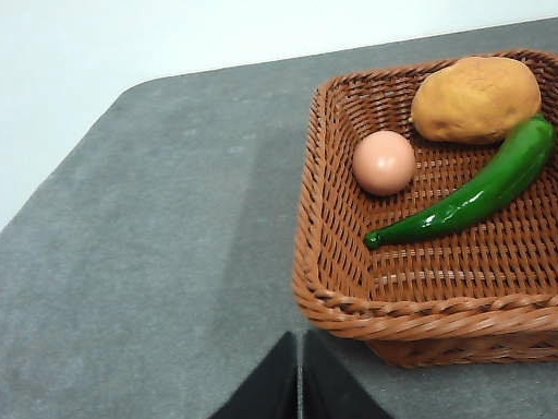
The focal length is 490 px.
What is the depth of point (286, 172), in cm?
43.5
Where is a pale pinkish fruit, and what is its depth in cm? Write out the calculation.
Location: (385, 163)
Endpoints: (383, 131), (383, 195)
Size in pixels = 195 - 131 = 64 px
Physical size ≈ 4.6 cm
Distance from the camera = focal length · physical size / size in pixels = 490 · 4.6 / 64 = 35.2 cm
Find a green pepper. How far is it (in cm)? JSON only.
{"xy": [466, 195], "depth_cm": 30.2}
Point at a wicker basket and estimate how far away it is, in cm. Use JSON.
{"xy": [456, 315], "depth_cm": 19.4}
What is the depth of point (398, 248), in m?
0.306
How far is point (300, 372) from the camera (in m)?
0.245
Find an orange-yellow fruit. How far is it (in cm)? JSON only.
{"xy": [476, 97], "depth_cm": 35.3}
